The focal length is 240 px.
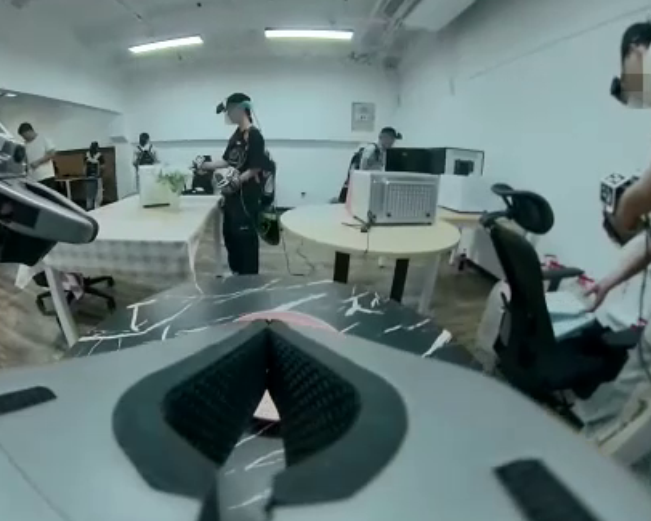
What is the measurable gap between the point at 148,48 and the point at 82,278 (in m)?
3.530

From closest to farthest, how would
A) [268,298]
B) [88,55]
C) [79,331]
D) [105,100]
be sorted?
1. [268,298]
2. [79,331]
3. [88,55]
4. [105,100]

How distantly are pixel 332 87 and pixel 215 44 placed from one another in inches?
94.31

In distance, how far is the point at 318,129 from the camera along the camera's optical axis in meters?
4.103

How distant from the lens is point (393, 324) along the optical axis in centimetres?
58.2

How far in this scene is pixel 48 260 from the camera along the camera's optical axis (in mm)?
671

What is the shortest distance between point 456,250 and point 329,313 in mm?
2627

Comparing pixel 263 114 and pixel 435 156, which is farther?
pixel 263 114

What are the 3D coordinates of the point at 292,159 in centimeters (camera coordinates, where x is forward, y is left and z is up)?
(431.0, 57.9, 190.9)

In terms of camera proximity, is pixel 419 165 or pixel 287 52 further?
pixel 287 52

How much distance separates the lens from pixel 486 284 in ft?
7.670

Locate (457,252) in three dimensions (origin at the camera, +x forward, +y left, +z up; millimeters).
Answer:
(2739, -1505, 46)

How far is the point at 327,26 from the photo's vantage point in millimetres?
2770

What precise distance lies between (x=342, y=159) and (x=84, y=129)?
5.355 meters

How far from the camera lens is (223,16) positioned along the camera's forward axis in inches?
89.44

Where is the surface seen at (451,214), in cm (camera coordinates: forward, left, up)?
(168.2, -90.2, 29.6)

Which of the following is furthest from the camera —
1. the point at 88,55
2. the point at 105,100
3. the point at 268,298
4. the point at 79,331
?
the point at 105,100

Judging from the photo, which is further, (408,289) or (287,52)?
(287,52)

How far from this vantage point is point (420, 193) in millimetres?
1253

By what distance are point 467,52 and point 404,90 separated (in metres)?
1.748

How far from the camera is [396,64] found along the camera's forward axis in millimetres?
3742

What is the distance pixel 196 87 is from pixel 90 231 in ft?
16.490

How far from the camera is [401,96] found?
382.3 cm
